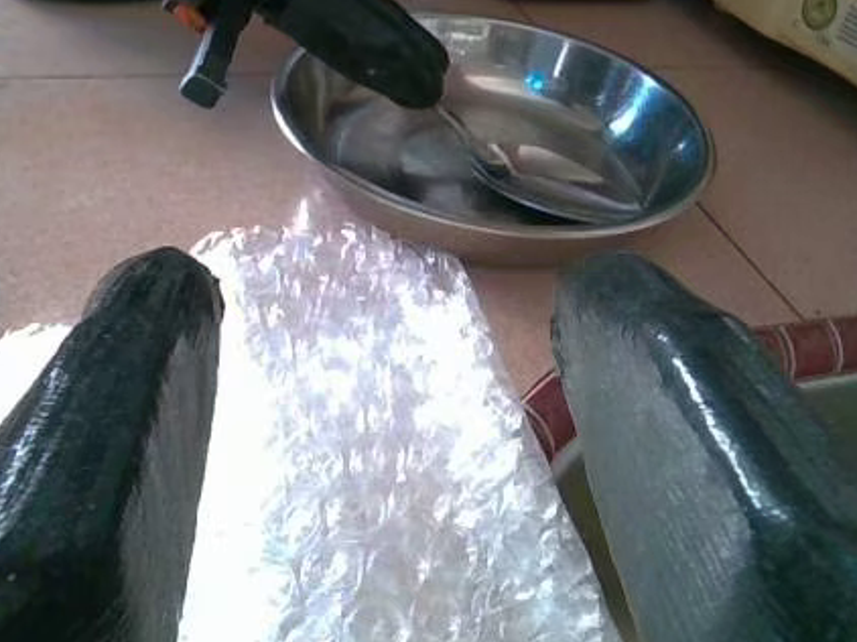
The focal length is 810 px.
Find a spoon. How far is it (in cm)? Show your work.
Location: (541, 177)
Edges: (465, 149), (642, 201)
Apparent span = sqrt((642 - 465)^2 + (201 - 149)^2) = 184 px
Physical span: about 7.3 cm
Depth = focal length * physical span / apparent span = 810 * 7.3 / 184 = 32.1 cm
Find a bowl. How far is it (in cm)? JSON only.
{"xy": [394, 161], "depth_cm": 32.8}
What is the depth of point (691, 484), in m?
0.067
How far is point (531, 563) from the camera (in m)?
0.148
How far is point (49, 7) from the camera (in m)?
0.451
